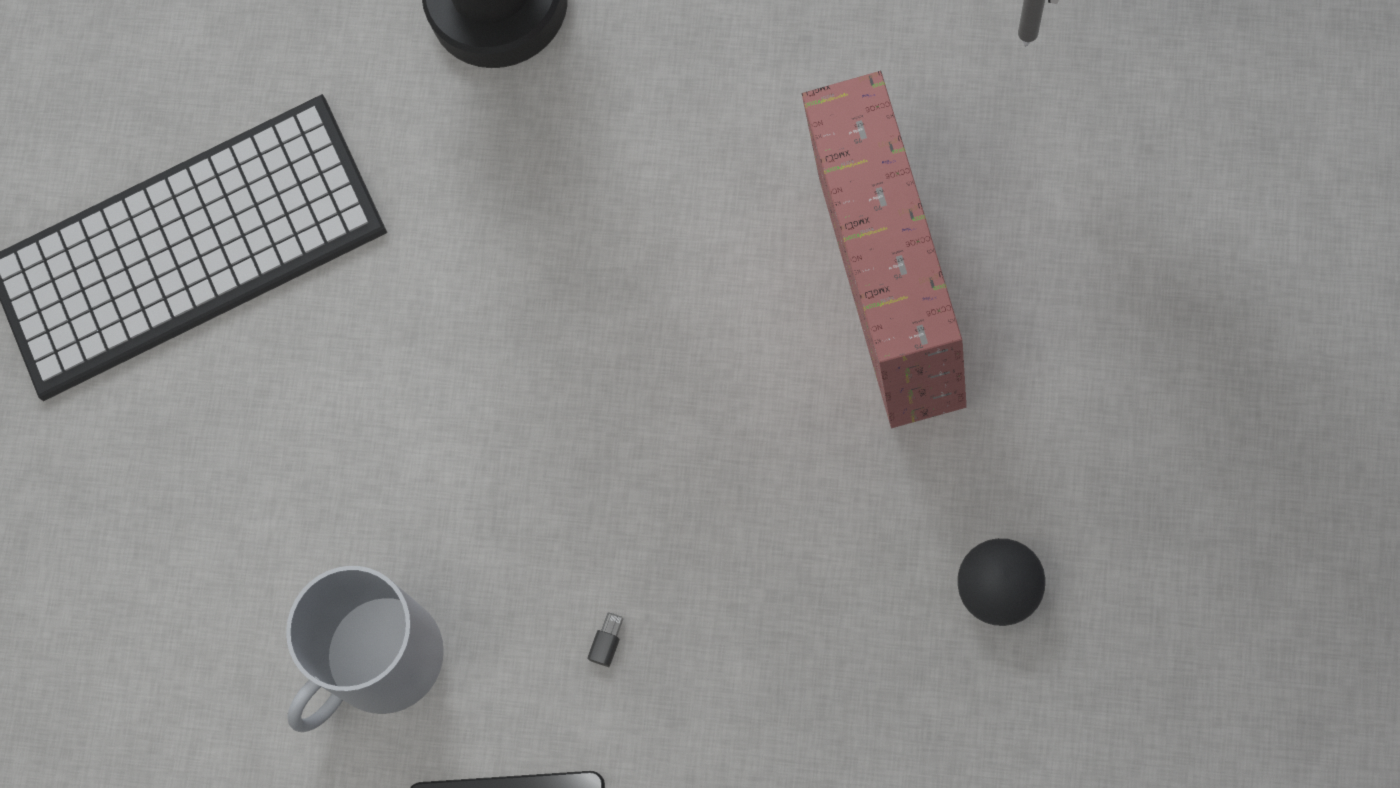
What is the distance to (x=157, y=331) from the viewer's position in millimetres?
1859

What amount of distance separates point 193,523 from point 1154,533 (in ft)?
2.382

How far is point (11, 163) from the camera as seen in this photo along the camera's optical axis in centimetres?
193.3

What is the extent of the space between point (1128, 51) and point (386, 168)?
1.934 feet

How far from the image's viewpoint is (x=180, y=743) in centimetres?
177.7

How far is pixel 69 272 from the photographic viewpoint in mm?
1883

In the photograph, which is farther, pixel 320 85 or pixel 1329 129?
pixel 320 85

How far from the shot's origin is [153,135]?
6.313ft

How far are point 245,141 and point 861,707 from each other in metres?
0.665

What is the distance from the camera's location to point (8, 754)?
179.1 centimetres

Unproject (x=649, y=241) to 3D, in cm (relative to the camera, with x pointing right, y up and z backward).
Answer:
(-3.9, 11.8, -184.4)

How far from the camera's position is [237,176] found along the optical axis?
188.5 centimetres

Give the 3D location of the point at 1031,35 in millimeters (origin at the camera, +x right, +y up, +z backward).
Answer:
(237, 257, -1701)

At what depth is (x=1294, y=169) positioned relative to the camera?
1796 millimetres

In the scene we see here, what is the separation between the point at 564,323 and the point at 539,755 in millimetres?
333

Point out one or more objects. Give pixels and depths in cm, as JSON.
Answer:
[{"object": "plug", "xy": [606, 641], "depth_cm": 174.3}, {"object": "keyboard", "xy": [185, 247], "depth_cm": 187.3}]
